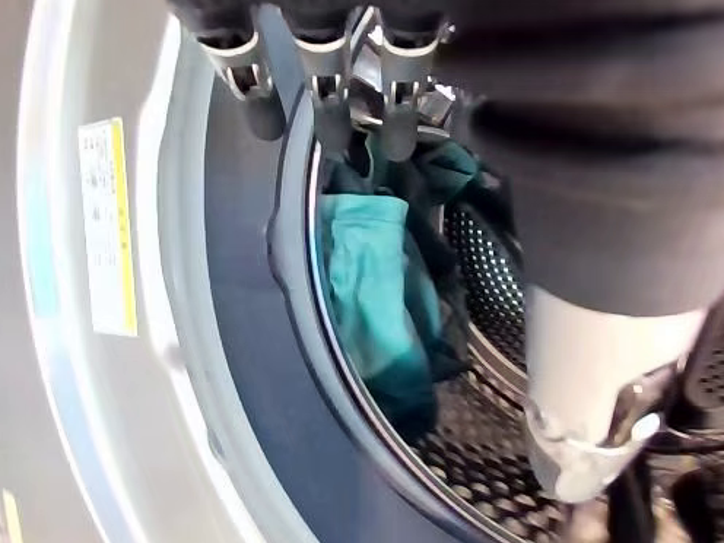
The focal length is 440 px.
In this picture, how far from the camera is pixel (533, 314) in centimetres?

5.4

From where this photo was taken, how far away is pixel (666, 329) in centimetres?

4.4

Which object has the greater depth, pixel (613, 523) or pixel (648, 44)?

pixel (613, 523)

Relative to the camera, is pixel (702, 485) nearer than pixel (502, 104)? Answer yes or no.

No

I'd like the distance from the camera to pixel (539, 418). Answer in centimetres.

6.4

